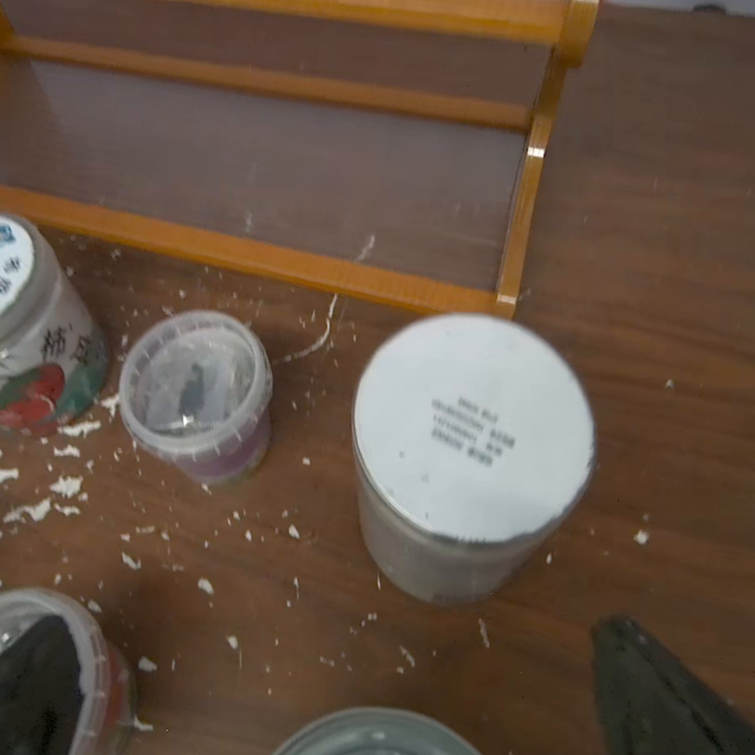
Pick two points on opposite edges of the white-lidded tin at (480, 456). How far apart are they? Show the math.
Physical span ≈ 8.1 cm
Endpoints: (357, 466), (593, 447)
Span in the image = sqrt((593 - 357)^2 + (466 - 447)^2) = 237 px
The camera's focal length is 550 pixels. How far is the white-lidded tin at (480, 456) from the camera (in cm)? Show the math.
Distance from the camera = focal length * physical span / span in the image = 550 * 8.1 / 237 = 18.8 cm
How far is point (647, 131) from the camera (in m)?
0.43
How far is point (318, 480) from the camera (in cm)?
29.1
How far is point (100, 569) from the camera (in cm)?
27.2
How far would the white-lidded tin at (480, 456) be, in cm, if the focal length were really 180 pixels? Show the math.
Distance from the camera = focal length * physical span / span in the image = 180 * 8.1 / 237 = 6.2 cm
